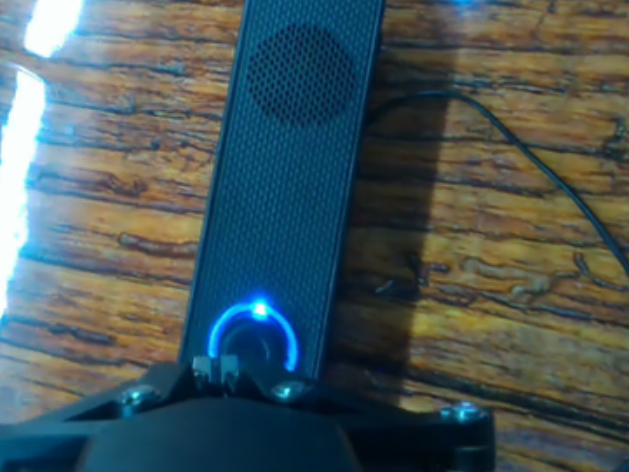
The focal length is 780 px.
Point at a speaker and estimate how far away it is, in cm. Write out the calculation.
Pixel: (307, 42)
Edges: (216, 161), (351, 186)
Span in the image = √((351 − 216)² + (186 − 161)²) = 137 px
Real span ≈ 5.7 cm
Depth = focal length × real span ÷ span in the image = 780 × 5.7 ÷ 137 = 32.5 cm
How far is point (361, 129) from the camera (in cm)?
32.3
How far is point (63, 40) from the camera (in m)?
0.415
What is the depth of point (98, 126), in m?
0.405
